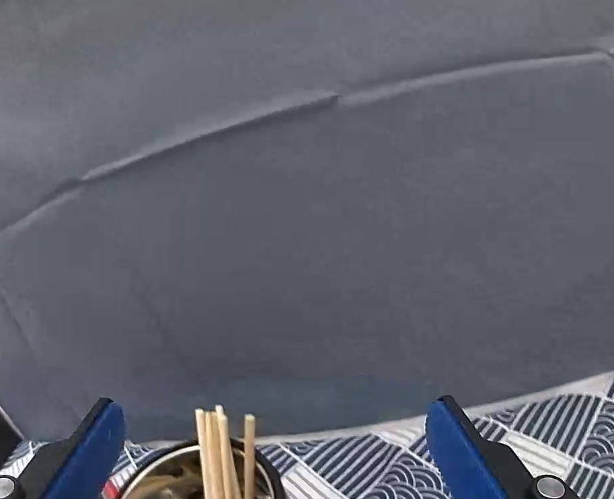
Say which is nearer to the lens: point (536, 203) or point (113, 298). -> point (536, 203)
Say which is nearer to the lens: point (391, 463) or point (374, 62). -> point (374, 62)
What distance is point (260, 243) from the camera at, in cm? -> 31.4
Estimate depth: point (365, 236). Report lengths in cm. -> 30.4
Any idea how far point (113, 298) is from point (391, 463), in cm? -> 30.6
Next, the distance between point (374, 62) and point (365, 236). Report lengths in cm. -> 12.5
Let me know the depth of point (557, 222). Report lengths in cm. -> 28.2
